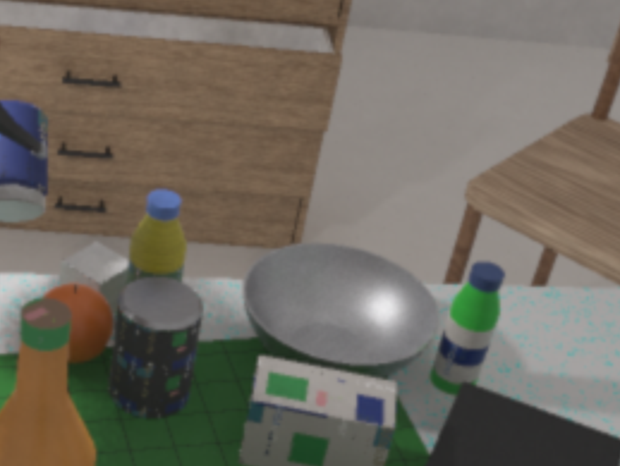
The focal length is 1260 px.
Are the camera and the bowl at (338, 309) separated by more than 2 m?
No
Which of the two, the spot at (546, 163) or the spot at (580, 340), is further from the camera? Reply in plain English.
In terms of distance to the camera, between the spot at (546, 163) and the spot at (580, 340) the larger belongs to the spot at (546, 163).
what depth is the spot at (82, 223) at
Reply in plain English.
The camera's distance to the spot at (82, 223) comes out to 2.50 m.
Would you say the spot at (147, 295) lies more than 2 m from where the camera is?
No
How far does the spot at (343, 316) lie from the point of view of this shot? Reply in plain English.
The scene depth at the spot at (343, 316) is 1.28 m.
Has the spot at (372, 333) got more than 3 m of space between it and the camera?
No
